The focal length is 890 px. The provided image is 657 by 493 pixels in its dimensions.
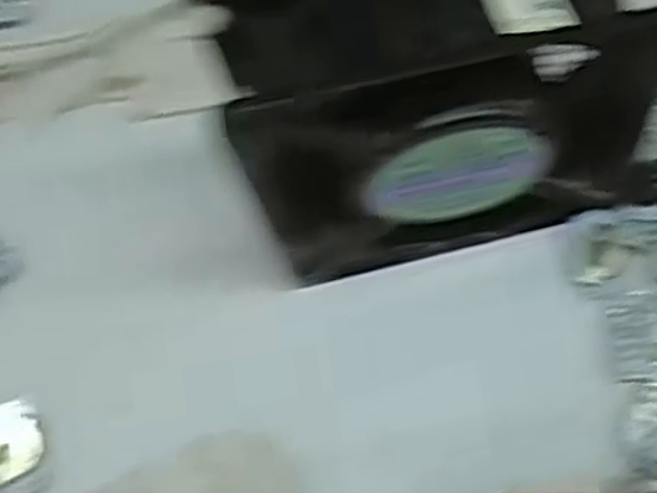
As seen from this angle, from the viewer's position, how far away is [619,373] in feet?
0.938

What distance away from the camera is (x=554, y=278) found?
0.985 ft

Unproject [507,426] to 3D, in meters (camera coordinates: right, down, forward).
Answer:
(0.060, 0.060, 0.294)

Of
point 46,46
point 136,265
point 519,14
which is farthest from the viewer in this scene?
point 46,46

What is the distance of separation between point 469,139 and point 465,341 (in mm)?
87

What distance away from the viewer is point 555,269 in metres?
0.300

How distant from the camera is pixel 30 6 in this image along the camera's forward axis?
375 mm

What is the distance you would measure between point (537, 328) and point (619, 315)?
28 millimetres

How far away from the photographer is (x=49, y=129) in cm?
35.4

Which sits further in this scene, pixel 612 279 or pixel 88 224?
pixel 88 224

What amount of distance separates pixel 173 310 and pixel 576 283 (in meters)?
0.139

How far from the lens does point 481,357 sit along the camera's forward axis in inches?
11.87

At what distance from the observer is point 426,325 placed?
12.11 inches

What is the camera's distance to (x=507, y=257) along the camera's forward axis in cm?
30.7

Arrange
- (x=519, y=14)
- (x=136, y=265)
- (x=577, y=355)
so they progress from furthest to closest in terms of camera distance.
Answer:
(x=136, y=265)
(x=577, y=355)
(x=519, y=14)

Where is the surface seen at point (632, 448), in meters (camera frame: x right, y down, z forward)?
(0.097, 0.065, 0.277)

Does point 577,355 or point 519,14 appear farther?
point 577,355

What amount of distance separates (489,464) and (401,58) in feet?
0.467

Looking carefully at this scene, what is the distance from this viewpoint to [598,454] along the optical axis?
0.920 ft

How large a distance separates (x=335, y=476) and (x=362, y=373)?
3.5 cm

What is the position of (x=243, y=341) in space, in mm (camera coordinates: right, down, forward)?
(-28, 32, 314)

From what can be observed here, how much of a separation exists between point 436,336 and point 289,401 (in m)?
0.054

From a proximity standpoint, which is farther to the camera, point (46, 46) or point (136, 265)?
point (46, 46)
